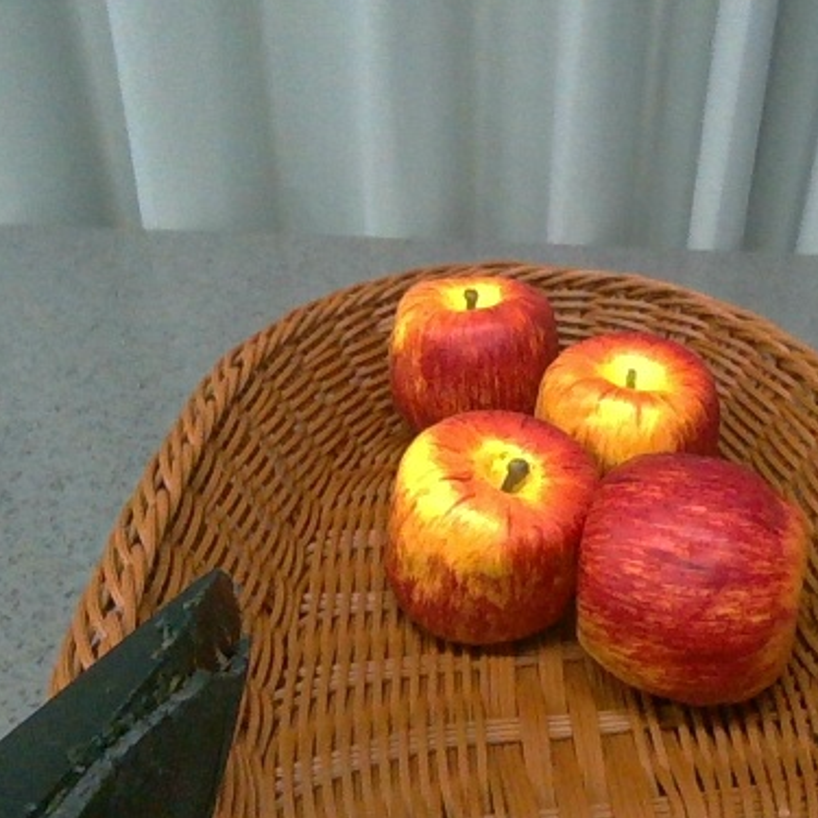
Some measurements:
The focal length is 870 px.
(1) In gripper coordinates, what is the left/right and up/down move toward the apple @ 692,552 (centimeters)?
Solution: The gripper should go 3.7 centimeters to the right and 8.1 centimeters down.
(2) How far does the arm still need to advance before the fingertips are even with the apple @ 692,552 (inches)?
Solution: Around 3.8 inches forward.
